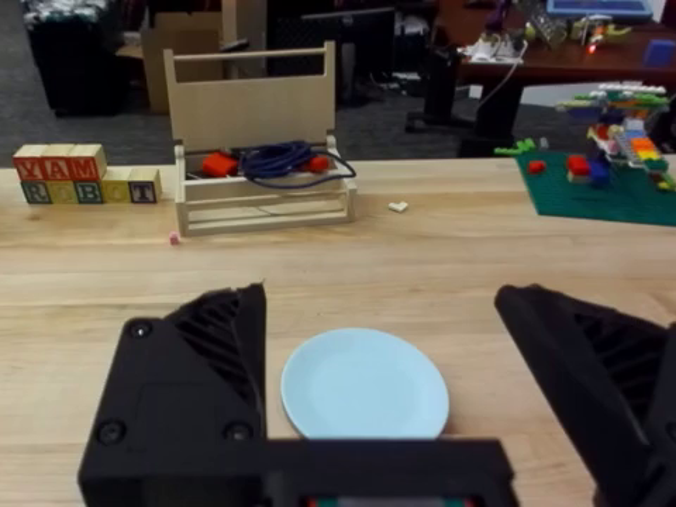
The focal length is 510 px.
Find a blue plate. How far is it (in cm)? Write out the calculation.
Position in the image: (362, 389)
Edge pixels: (282, 383), (444, 383)
Size in the image = 444 − 282 = 162 px
Actual size ≈ 11.4 cm
Depth = focal length × actual size ÷ size in the image = 510 × 11.4 ÷ 162 = 35.9 cm
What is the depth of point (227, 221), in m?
0.532
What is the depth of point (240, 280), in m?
0.470
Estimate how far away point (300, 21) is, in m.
2.790
